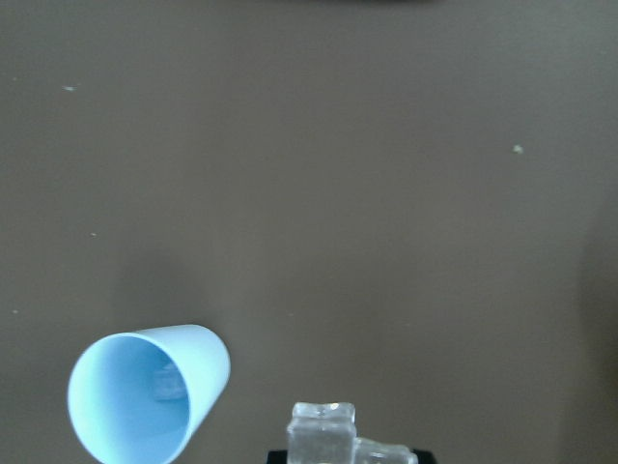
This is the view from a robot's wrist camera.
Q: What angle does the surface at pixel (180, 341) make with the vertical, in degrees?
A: 8
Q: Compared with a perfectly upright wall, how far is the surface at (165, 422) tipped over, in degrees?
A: 7
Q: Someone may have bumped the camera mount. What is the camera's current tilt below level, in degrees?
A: 79
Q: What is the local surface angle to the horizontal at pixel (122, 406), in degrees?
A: 84
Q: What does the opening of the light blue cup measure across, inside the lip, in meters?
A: 0.07
